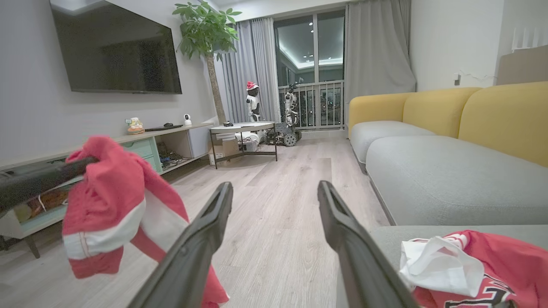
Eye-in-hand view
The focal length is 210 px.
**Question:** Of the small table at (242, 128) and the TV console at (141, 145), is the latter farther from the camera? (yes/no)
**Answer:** no

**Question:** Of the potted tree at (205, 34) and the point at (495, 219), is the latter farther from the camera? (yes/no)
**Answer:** no

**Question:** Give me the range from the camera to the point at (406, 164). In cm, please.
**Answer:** 97.4 cm

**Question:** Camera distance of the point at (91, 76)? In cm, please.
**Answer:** 161.0 cm

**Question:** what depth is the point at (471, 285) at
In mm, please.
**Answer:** 245 mm

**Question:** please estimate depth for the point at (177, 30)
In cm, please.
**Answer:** 267.5 cm

